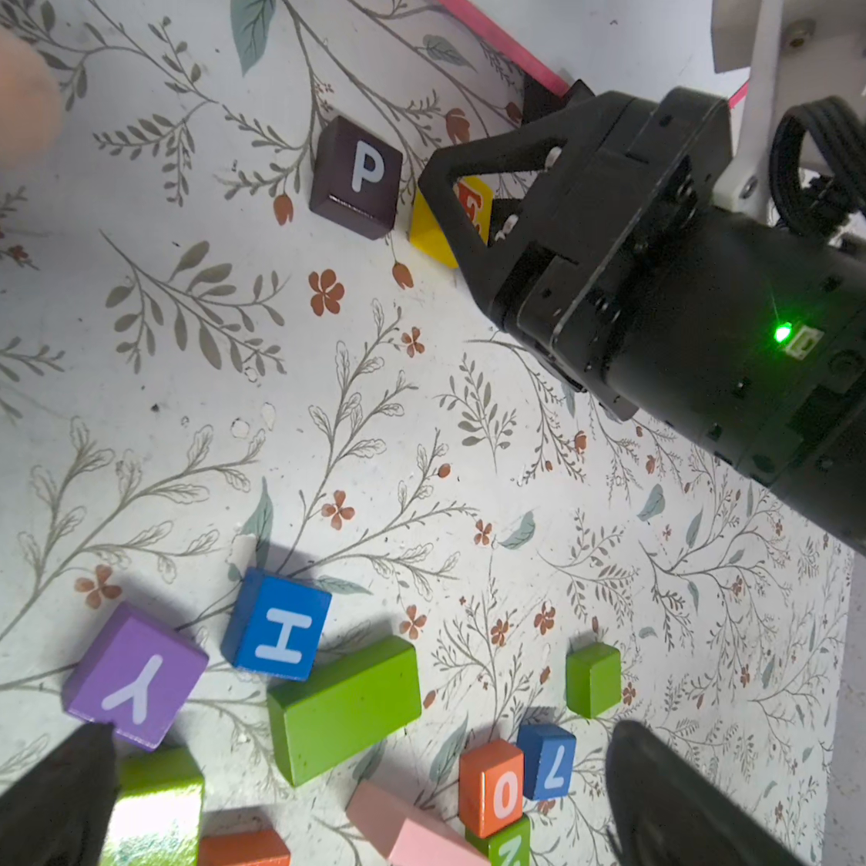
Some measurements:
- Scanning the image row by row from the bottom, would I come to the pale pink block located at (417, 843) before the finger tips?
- Yes.
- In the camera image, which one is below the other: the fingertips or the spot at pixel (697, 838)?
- In the camera image, the spot at pixel (697, 838) is below the fingertips.
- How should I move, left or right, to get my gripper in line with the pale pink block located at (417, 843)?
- For the pale pink block located at (417, 843), it's right.
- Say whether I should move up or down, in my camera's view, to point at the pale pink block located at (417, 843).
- Down, as the camera sees it.
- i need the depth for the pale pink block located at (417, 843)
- About 7.6 in from the camera.
